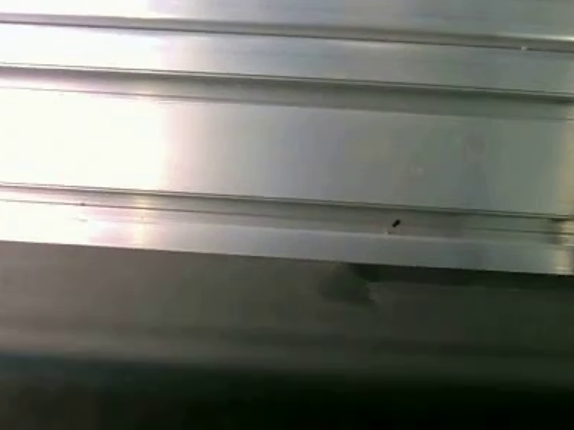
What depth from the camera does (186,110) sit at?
199 millimetres

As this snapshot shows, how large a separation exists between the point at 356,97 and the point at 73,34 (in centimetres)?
9.6

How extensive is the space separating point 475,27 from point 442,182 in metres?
0.051

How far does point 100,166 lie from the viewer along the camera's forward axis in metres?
0.204

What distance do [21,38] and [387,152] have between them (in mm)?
127

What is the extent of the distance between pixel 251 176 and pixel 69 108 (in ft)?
0.214

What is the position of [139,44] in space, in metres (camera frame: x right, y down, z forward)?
(-0.048, -0.056, 0.199)

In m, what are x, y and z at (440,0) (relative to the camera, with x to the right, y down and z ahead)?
(0.050, -0.070, 0.187)

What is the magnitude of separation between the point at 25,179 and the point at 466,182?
0.151m

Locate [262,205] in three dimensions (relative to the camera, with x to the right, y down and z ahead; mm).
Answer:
(-8, -3, 203)

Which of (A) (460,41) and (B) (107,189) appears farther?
(B) (107,189)

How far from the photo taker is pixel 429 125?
19.3 cm

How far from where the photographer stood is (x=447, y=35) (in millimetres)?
186

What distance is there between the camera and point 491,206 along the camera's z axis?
0.640 ft

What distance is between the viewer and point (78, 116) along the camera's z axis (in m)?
0.204

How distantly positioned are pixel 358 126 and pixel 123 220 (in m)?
0.088

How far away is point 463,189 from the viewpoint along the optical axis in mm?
196

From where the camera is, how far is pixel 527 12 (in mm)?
183

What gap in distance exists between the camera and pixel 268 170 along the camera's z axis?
0.647ft
